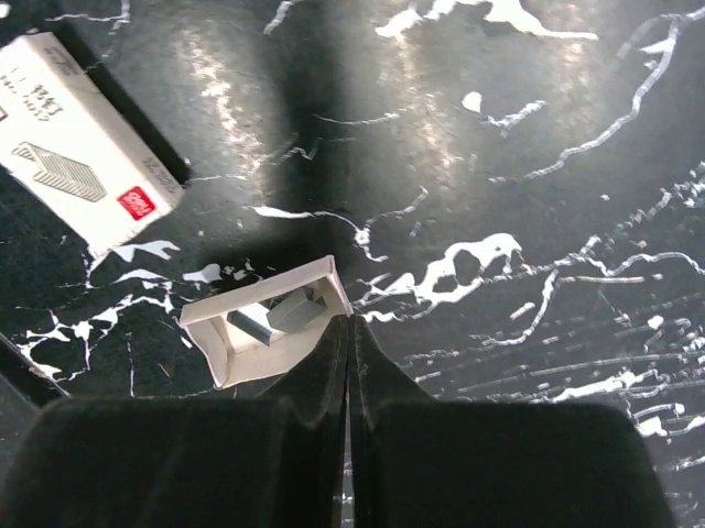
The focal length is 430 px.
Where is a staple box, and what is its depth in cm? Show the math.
Position in the image: (82, 182)
Endpoints: (22, 184), (113, 107)
Apparent size = √((113 - 22)² + (184 - 107)²) = 119 px
Actual size ≈ 3.3 cm
Distance from the camera = focal length × actual size / apparent size = 430 × 3.3 / 119 = 11.9 cm
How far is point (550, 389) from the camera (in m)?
0.212
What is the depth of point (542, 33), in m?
0.126
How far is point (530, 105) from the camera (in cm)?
13.6
